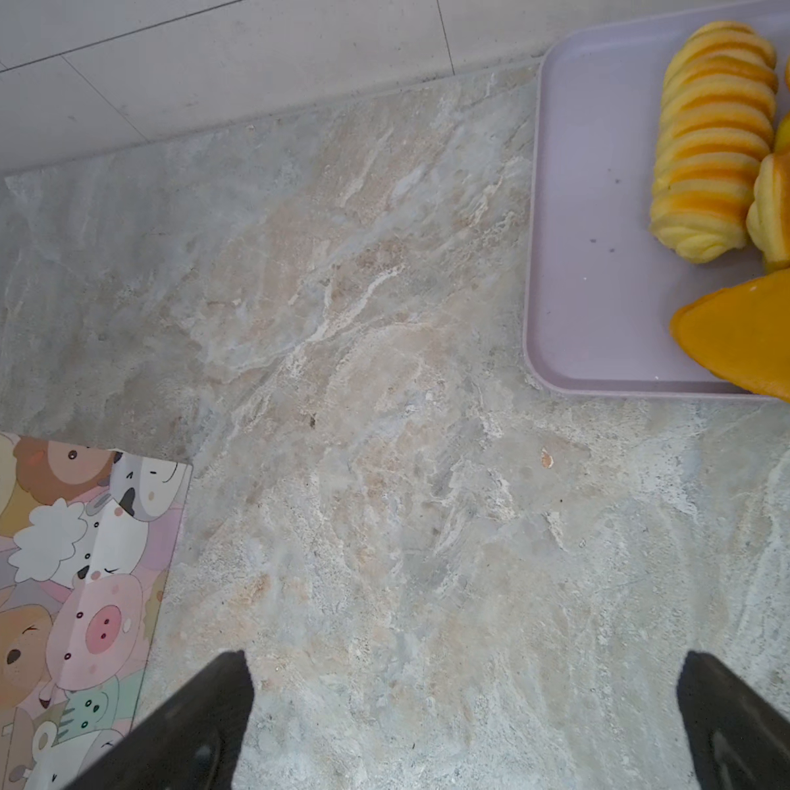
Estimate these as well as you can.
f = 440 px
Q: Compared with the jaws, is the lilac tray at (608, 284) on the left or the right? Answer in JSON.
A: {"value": "right"}
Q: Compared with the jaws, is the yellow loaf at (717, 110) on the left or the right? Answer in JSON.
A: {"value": "right"}
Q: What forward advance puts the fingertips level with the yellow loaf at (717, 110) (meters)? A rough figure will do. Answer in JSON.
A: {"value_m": 0.26}
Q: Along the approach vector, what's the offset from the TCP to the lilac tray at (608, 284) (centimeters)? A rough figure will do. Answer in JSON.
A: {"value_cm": 25}
